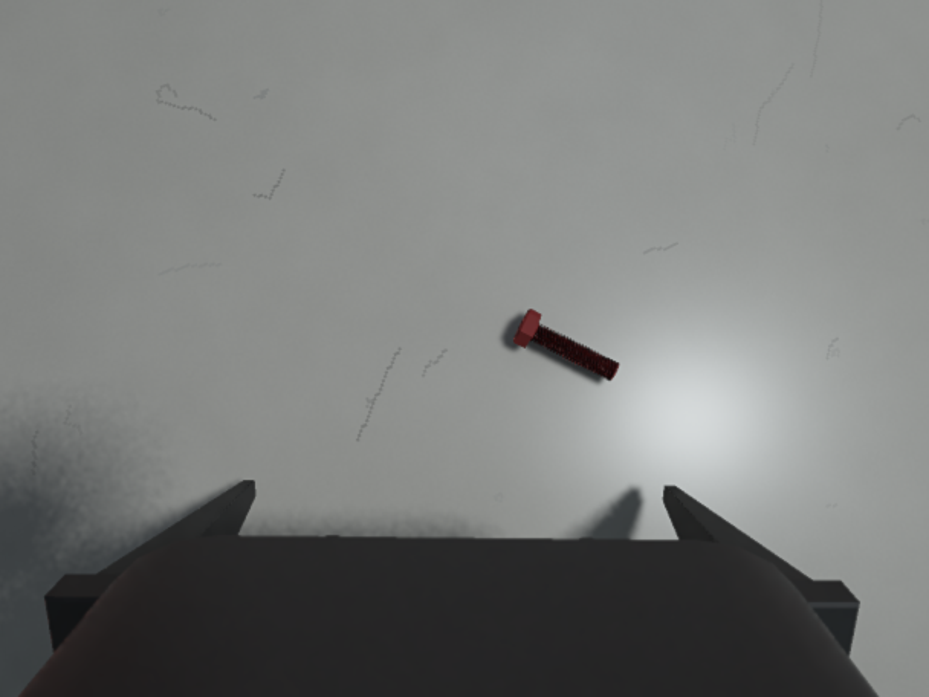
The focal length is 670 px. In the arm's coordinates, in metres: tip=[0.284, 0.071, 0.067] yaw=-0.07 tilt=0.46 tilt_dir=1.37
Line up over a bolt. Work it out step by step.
Bolt: at (563, 346)
Going straight down, the gripper lands at: (459, 489)
Gap right in the image: about 0.022 m
Gap up in the image: about 0.032 m
Image right, in the arm's axes = (cos(yaw), sin(yaw)) = (cos(-0.07), sin(-0.07)) = (0.998, -0.070)
Image up, in the arm's axes = (-sin(yaw), cos(yaw)) = (0.070, 0.998)
Move = gap right * image right + gap up * image up = 0.022 * (0.998, -0.070) + 0.032 * (0.070, 0.998) = (0.024, 0.030) m
Goal = tip + move = (0.284, 0.071) + (0.024, 0.030) = (0.308, 0.101) m
Length of the move = sqrt(0.024^2 + 0.030^2) = 0.038 m
Lined up already (within 0.02 m)? 0.038 >= 0.02, so no
